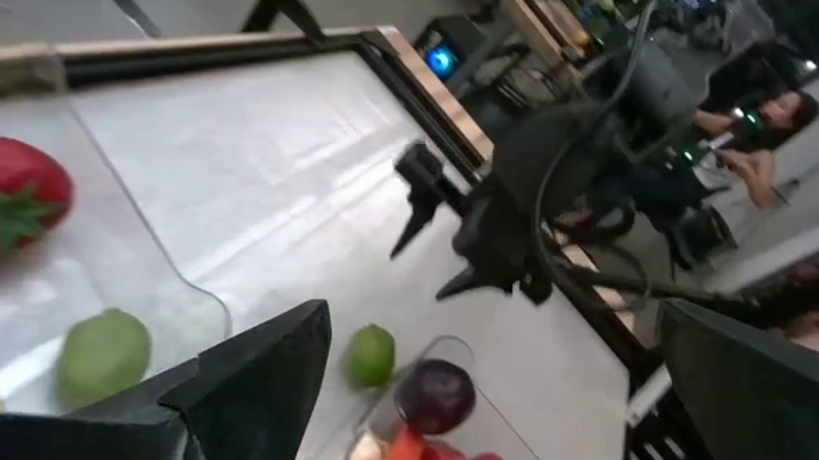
(1) Left or right of the gripper: the dark plum? Tell me briefly.
Solution: The dark plum? left.
(2) Robot, how far forward along the gripper's axis is the dark plum from your fingertips? Tell me briefly.
Solution: About 19.6 cm along the axis.
(3) Sideways move to line up with the fruit at [35, 182], please. Answer in a sentence.
Solution: That's 25.4 cm to the left.
(4) Looking at the image, how far left or right of the fingertips is the lime at [104, 362]? Tell me briefly.
Solution: Should be 21.8 cm to the left.
